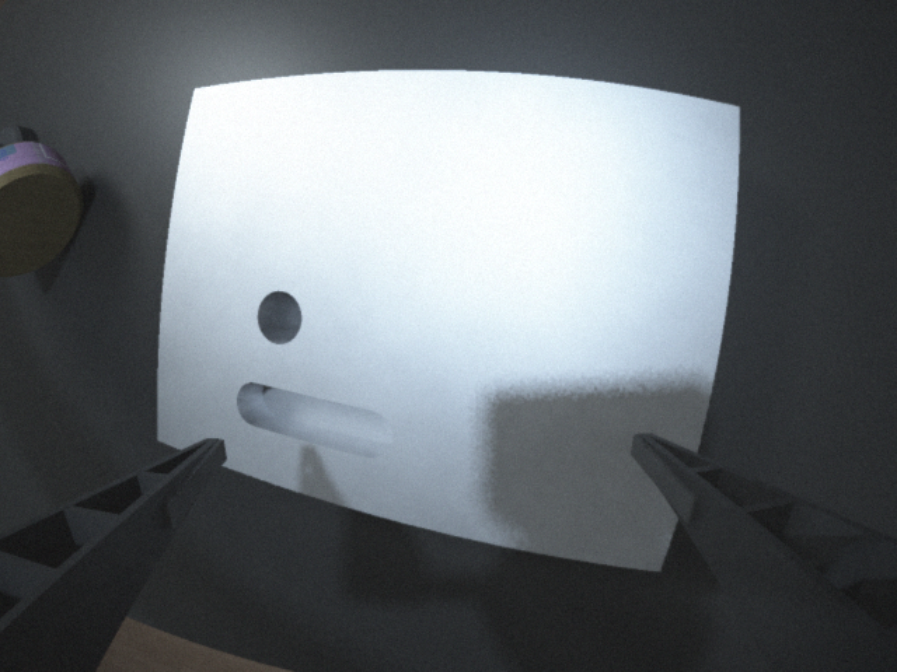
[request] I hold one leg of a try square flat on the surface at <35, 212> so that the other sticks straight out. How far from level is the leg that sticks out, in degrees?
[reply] 0°.
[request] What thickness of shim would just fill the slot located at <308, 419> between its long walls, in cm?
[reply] 1.7 centimetres.
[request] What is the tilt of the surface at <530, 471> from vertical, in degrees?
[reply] 90°.
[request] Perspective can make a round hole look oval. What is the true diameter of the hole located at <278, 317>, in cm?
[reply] 1.9 centimetres.
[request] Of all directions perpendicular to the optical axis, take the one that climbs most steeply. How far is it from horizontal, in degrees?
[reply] 14°.
